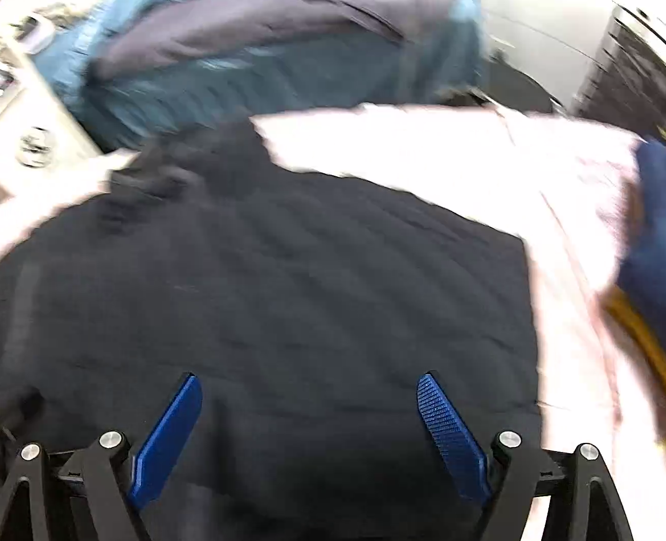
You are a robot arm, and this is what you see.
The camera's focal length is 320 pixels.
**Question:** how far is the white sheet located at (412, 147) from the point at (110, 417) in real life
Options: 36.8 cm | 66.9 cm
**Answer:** 36.8 cm

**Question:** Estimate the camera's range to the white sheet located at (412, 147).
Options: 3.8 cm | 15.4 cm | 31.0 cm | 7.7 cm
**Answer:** 31.0 cm

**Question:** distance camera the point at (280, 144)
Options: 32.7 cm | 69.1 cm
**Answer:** 32.7 cm

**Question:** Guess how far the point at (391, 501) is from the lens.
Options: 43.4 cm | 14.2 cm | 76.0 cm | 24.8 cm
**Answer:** 14.2 cm

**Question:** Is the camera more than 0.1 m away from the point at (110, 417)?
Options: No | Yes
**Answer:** Yes

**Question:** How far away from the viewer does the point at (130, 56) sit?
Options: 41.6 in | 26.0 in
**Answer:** 26.0 in

